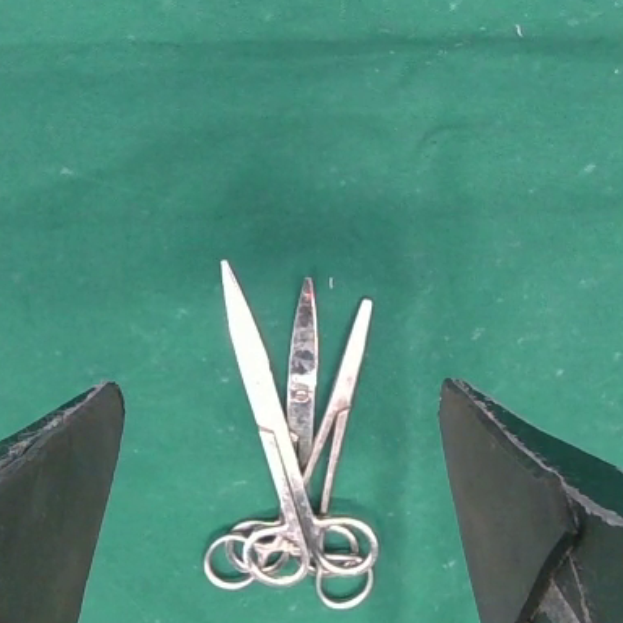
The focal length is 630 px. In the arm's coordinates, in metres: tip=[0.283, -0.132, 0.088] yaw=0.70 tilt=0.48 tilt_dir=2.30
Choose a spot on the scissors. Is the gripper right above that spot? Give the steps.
Scissors: pixel (279, 552)
Going straight down, the gripper lands at: (293, 282)
Offset right in the picture ~ -0.006 m
Offset up in the picture ~ -0.119 m
Picture right, in the arm's axes = (cos(yaw), sin(yaw)) = (cos(0.70), sin(0.70)) = (0.765, 0.644)
Picture up, in the arm's axes = (-sin(yaw), cos(yaw)) = (-0.644, 0.765)
Move = offset right * picture right + offset up * picture up = -0.006 * (0.765, 0.644) + (-0.119) * (-0.644, 0.765) = (0.072, -0.095) m
Target = tip + move = (0.283, -0.132) + (0.072, -0.095) = (0.355, -0.227) m
Length of the move = sqrt(0.072**2 + (-0.095)**2) = 0.119 m
Lined up (within 0.02 m)? 0.119 >= 0.02, so no
